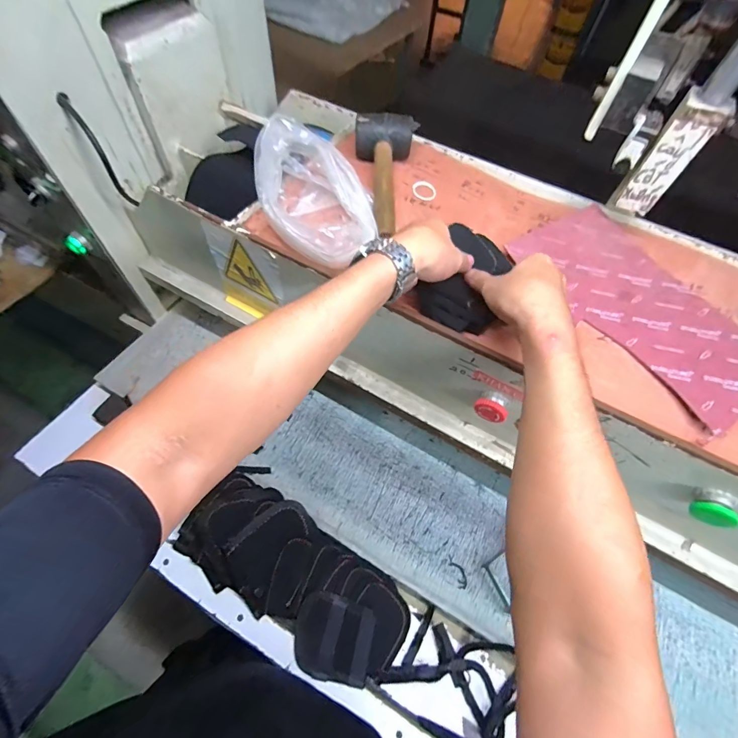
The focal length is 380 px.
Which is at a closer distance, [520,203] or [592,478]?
[592,478]

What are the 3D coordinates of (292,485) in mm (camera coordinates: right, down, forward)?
(-122, 186, 602)

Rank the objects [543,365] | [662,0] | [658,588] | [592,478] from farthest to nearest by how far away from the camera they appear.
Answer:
[658,588] > [662,0] > [543,365] > [592,478]

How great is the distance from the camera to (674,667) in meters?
0.51

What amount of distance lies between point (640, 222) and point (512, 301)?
36.0cm

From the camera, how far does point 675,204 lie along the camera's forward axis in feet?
4.26

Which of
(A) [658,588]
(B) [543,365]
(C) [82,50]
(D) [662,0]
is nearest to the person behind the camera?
(B) [543,365]

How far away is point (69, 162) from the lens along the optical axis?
511 millimetres

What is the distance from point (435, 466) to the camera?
0.64 meters

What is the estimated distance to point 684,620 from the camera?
0.54 meters

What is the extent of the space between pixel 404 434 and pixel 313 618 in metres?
0.30

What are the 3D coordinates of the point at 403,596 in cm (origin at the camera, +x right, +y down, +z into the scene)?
(5.1, 33.6, 55.8)

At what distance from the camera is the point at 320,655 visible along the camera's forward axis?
19.71 inches

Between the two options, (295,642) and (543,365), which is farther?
(295,642)

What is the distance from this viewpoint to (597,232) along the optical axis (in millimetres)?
519

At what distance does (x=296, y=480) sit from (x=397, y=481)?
163mm

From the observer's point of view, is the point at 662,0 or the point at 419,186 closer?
the point at 662,0

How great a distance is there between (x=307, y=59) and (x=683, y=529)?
214.4 cm

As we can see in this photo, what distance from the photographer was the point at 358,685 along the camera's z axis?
1.608ft

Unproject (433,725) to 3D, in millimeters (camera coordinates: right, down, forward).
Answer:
(84, 465, 492)

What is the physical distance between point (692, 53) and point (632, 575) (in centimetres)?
52.4

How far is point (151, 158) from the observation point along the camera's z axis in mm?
605

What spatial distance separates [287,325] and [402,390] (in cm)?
31.8
